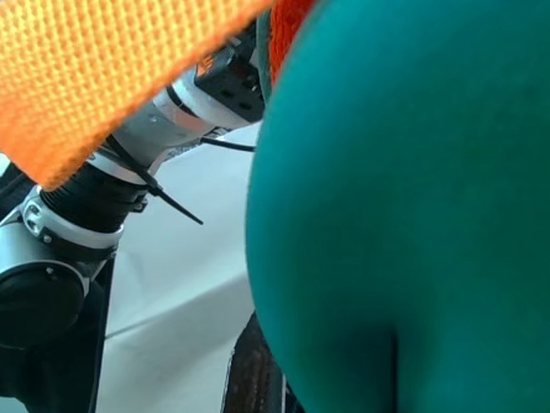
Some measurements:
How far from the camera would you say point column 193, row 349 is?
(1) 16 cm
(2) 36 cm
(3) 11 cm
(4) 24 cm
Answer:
2
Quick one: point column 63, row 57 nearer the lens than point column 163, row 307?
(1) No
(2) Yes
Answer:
2
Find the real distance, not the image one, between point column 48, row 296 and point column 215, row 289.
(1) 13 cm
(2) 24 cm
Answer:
1
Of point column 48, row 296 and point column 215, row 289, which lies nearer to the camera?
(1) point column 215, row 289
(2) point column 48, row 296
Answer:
2
